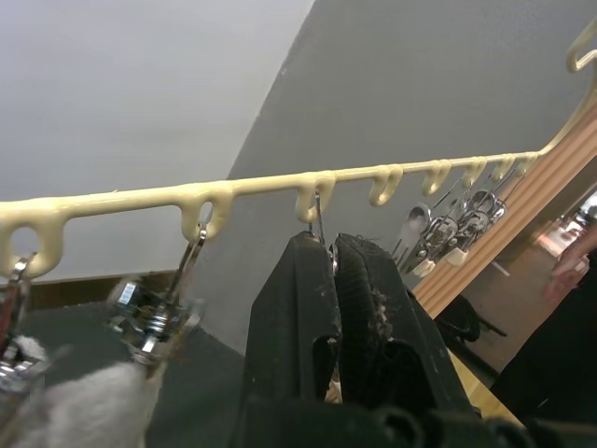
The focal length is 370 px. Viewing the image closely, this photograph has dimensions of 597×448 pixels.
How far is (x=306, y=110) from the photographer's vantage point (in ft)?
2.70

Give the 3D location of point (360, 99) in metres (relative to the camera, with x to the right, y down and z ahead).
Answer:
(0.130, -0.251, 0.744)

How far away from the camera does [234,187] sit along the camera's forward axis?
0.11 metres

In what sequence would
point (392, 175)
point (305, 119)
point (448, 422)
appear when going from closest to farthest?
point (448, 422) → point (392, 175) → point (305, 119)

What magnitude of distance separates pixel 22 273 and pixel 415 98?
27.64 inches

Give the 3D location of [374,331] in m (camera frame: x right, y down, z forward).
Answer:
(0.014, 0.019, 0.066)

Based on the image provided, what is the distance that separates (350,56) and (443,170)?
66.0 centimetres

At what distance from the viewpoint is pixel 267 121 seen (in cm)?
89.9

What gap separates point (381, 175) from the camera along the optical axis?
0.468ft

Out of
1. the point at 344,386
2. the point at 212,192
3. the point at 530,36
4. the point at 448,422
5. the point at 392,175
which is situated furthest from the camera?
the point at 530,36

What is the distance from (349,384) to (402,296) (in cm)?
2.0

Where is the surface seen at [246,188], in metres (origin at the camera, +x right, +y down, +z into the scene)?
(-0.015, -0.010, 0.109)

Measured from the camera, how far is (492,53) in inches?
22.61

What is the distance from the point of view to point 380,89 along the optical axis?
71.6 cm

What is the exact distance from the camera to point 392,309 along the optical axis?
0.07 m

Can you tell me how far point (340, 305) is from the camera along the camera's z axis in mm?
79

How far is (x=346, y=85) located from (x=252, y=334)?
0.76 metres

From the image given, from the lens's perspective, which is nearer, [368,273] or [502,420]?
[502,420]

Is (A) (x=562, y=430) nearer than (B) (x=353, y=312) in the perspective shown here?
Yes

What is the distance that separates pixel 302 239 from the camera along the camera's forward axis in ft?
0.28

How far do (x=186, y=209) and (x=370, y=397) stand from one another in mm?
66

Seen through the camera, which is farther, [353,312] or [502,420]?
[353,312]

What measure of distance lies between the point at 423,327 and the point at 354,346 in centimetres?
1.4
